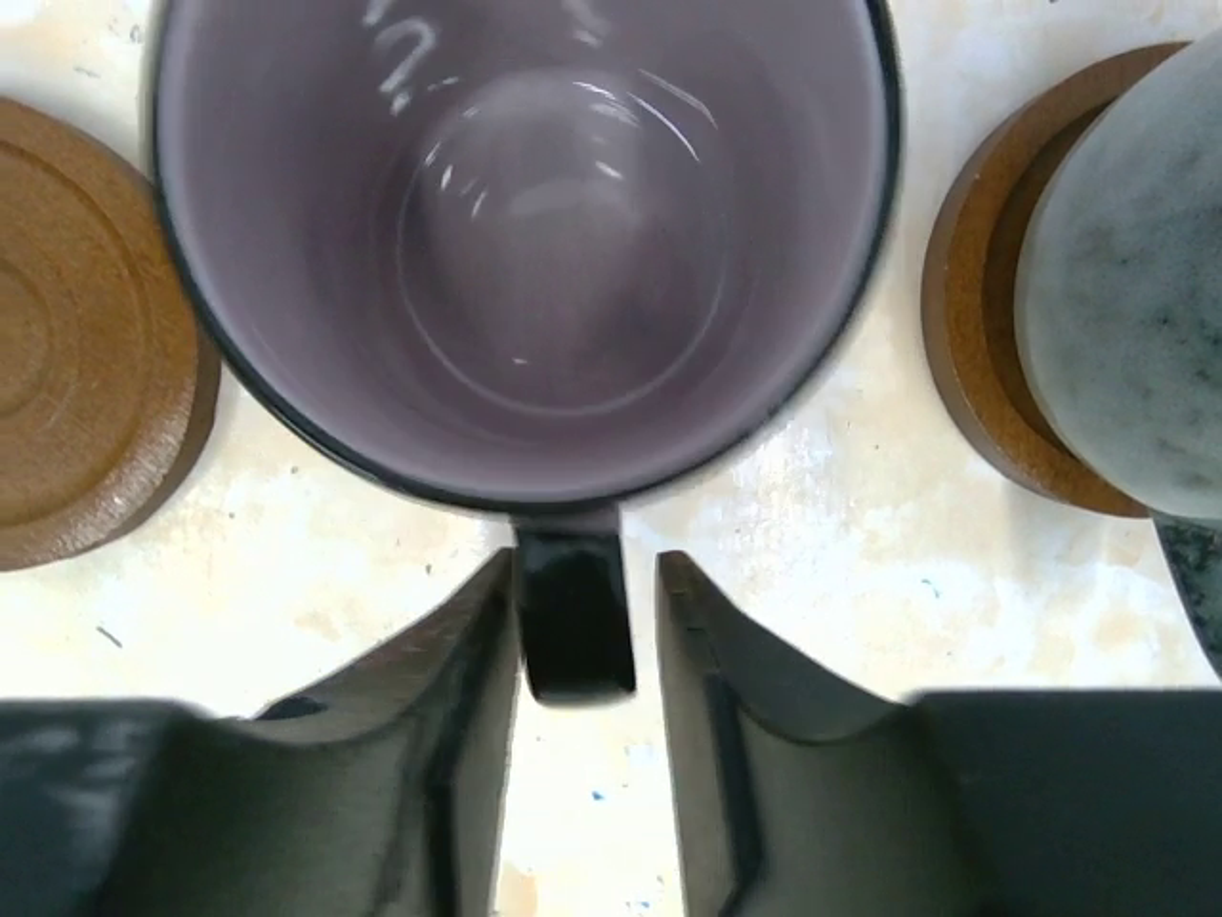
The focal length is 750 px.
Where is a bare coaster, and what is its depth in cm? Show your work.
Pixel: (77, 362)
Edges: (109, 149), (109, 539)
Span in the image = 539 - 149 = 390 px
Real span ≈ 8.9 cm
Distance from the camera = focal length · real span / span in the image = 750 · 8.9 / 390 = 17.1 cm
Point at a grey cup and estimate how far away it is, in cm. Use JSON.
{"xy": [1125, 287], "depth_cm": 12.0}
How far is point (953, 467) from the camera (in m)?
0.189
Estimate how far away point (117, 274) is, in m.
0.168
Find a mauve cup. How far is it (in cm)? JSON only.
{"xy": [522, 230], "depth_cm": 16.9}
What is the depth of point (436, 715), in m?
0.075
